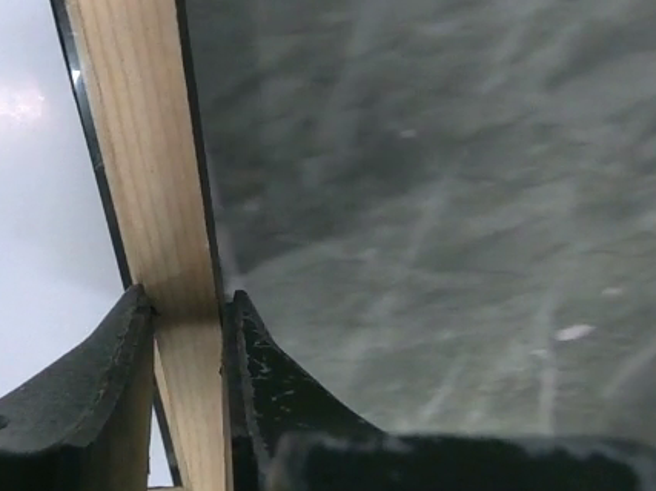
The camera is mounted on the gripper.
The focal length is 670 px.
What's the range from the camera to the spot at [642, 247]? 17 cm from the camera.
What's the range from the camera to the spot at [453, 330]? 18 cm from the camera.
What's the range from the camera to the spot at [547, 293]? 17 cm from the camera.
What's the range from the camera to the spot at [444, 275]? 17 cm from the camera.
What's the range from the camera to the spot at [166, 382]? 15 cm from the camera.
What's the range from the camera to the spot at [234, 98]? 13 cm from the camera.
